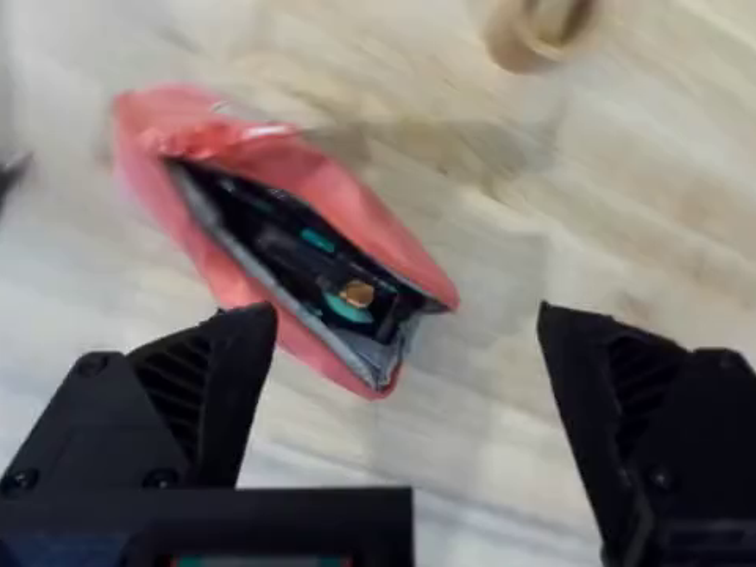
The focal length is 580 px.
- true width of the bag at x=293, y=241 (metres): 0.10
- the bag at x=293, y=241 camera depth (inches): 14
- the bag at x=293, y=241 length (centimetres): 23
